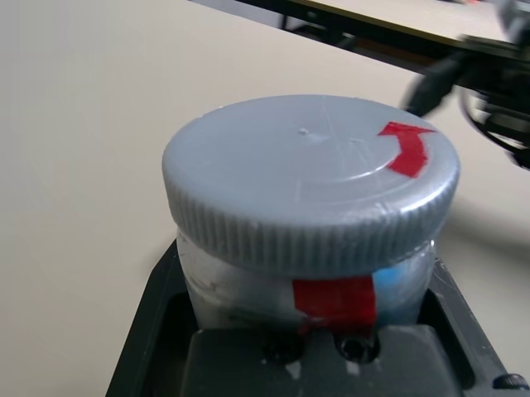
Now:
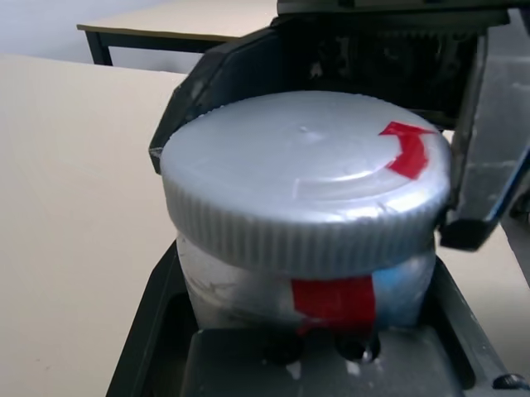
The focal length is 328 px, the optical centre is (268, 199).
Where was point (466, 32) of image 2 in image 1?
out of view
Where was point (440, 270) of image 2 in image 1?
on the gripper
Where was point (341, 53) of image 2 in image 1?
out of view
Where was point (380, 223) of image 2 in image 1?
on the gripper
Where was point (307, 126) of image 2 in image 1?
moved
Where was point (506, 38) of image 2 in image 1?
out of view
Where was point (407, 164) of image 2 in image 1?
on the gripper
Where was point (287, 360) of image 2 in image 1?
on the gripper
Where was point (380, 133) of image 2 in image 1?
on the gripper
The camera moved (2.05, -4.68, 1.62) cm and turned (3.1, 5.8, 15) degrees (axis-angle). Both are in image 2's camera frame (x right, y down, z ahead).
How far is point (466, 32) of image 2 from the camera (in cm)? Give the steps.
Same point in image 1: out of view, so can't triangulate
Depth by eye ≈ 10.6 cm
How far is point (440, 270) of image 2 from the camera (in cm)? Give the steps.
Same point in image 1: it moves with the camera, so can't triangulate
Depth by eye ≈ 8.1 cm
